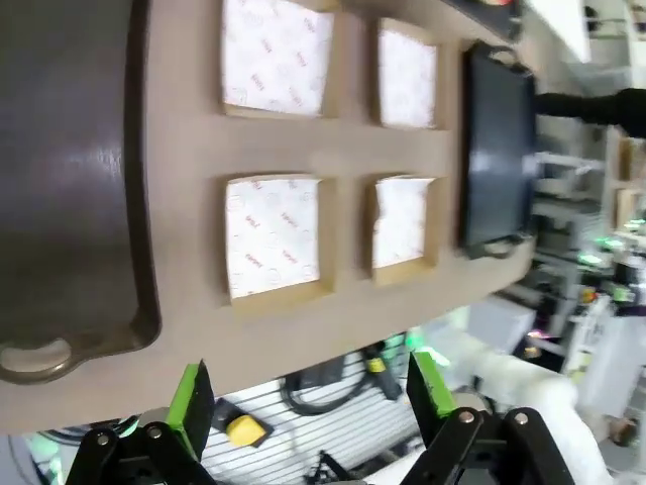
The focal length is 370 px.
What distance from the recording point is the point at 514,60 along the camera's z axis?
1.957 ft

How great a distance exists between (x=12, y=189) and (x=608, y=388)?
9.194 feet

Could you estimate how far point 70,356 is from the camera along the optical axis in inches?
11.19

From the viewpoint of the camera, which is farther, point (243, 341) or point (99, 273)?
point (243, 341)

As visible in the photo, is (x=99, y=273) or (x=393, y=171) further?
(x=393, y=171)

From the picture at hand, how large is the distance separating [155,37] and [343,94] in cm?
22.7

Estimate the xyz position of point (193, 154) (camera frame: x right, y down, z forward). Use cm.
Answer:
(-12.6, -9.1, 33.4)

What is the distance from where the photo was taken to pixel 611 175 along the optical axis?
57.55 inches

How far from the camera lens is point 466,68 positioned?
0.531 m

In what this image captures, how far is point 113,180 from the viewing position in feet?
0.953

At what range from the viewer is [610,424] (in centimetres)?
185.2

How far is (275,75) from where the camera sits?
0.358 meters

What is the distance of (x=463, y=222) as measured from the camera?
0.587 m

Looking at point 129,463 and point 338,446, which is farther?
point 338,446

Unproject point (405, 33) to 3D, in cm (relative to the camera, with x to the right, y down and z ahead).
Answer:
(11.5, -29.7, 44.1)

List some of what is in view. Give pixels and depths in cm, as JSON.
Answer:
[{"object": "boxes", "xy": [278, 237], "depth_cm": 41.0}]

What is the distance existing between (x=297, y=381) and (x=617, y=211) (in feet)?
6.321

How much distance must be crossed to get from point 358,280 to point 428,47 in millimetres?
358
